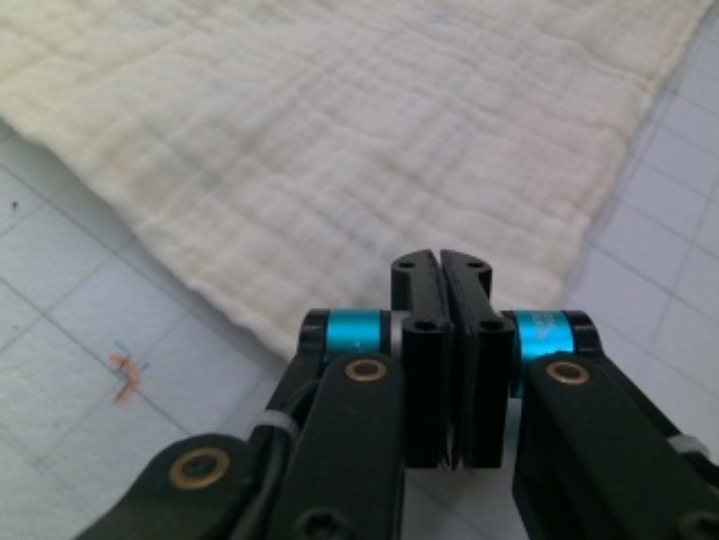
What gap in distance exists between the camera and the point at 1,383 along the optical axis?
106 millimetres

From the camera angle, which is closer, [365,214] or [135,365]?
[135,365]

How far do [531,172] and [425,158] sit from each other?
32 millimetres

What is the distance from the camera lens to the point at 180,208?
12.8 cm

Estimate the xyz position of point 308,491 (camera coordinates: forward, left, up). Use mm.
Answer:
(51, 5, -23)

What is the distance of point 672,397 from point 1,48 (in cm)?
20.8

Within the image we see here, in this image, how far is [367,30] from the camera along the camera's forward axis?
0.166m

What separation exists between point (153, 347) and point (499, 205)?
96 mm

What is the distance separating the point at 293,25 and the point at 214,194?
0.071 meters

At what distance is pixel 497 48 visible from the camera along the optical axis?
16.7cm

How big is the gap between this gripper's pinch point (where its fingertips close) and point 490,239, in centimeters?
3.1

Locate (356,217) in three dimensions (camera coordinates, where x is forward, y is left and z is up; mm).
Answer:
(131, 1, 14)

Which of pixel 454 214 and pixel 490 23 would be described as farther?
pixel 490 23

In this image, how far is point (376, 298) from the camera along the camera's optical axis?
0.119m

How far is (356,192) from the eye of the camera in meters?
0.135

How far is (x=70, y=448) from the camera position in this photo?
0.330 feet

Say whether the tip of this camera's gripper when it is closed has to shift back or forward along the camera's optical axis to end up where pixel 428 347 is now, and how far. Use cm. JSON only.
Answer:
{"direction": "back", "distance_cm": 3.7}

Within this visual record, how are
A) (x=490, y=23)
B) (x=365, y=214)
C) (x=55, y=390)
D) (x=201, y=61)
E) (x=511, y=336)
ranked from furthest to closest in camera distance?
1. (x=490, y=23)
2. (x=201, y=61)
3. (x=365, y=214)
4. (x=55, y=390)
5. (x=511, y=336)

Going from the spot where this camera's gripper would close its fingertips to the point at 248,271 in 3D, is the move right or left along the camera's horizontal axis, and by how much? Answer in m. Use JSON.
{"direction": "left", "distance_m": 0.044}

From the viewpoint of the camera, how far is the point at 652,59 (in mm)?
172

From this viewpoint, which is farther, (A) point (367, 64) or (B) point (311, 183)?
(A) point (367, 64)

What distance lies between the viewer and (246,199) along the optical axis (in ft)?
0.429

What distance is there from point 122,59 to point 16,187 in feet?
0.166

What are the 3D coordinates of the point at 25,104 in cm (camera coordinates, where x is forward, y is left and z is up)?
(14.0, 9.2, 4.6)

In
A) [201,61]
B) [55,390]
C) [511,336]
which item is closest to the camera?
[511,336]

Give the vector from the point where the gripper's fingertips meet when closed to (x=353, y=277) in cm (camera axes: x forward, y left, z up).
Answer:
(1.0, 1.8, 0.5)
